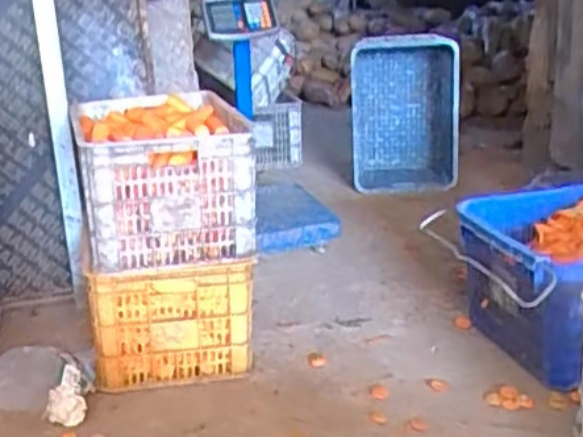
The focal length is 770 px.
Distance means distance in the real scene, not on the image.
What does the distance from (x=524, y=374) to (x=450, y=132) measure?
1212 mm

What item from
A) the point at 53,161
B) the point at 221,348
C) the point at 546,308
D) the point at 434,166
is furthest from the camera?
the point at 434,166

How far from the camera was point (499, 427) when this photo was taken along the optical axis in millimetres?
1441

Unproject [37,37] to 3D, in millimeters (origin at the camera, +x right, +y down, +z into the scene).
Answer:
(-685, -488, 2063)

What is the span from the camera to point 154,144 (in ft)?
4.970

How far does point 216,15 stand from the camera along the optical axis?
2600 millimetres

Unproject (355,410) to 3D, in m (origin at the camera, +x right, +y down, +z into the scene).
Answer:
(0.125, 0.372, 1.512)

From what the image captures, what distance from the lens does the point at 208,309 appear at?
1.579 m

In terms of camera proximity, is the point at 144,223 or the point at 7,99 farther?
the point at 7,99

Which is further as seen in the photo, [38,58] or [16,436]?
[38,58]

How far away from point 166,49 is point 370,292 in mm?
943

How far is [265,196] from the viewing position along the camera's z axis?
2275mm

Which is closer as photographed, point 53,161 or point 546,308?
point 546,308

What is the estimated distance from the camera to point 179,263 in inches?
60.40

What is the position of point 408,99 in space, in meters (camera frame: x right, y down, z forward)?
(0.391, -0.399, 2.609)

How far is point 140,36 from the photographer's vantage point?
7.167ft

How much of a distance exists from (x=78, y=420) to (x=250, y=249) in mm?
475

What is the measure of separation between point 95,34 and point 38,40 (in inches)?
8.68

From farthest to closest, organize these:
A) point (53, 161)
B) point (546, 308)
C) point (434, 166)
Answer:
point (434, 166), point (53, 161), point (546, 308)

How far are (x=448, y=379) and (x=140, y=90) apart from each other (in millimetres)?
1130

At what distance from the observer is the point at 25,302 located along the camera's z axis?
6.473ft

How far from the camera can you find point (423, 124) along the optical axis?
2676 millimetres

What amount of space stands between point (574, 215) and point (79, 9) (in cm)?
150.3
